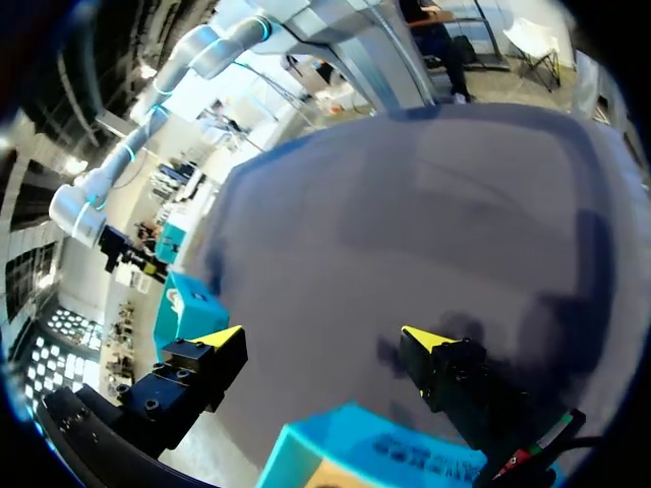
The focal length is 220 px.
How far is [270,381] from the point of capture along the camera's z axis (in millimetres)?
376

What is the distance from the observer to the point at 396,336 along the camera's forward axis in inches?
10.93

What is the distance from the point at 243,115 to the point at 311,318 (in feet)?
13.739

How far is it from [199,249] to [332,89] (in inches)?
91.63

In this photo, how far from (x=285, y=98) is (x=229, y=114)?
4.554 ft

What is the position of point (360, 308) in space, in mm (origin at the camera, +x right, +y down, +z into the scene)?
(59, 95, 330)

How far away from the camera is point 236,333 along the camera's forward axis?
0.318ft

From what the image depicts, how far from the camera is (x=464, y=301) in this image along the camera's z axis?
0.237 m

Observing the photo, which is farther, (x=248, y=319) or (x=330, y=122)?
(x=330, y=122)

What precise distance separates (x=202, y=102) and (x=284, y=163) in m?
1.652

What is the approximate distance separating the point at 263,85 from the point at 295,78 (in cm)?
62.8

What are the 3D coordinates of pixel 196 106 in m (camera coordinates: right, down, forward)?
(-1.189, -1.339, 1.424)

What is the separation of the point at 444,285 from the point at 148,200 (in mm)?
6768

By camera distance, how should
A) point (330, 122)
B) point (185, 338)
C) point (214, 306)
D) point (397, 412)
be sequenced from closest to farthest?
point (397, 412) < point (185, 338) < point (214, 306) < point (330, 122)

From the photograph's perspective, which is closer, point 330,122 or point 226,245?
point 226,245

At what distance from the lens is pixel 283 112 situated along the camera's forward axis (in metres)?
2.954

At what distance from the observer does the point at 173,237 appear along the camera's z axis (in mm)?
1359

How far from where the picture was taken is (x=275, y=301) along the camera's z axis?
0.453 metres

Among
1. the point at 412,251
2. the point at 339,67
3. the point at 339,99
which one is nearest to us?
the point at 412,251

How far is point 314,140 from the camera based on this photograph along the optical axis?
2.071 ft

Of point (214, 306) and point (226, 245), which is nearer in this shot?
point (214, 306)

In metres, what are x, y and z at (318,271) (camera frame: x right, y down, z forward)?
(-0.009, 0.044, 0.412)

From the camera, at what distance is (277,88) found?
8.198 ft
